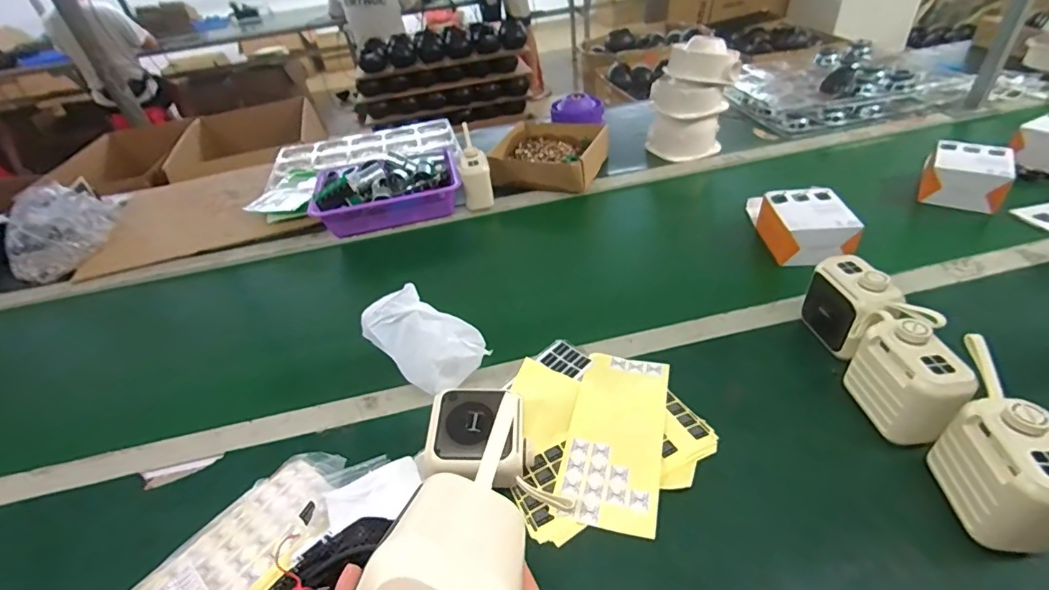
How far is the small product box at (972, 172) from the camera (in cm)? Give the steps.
Edges: (922, 169), (1013, 183)
Real span ≈ 14.8 cm
Apparent span = √((1013 - 922)² + (183 - 169)²) = 92 px
Focal length ≈ 470 px
Depth = focal length · real span / apparent span = 470 · 14.8 / 92 = 75.6 cm
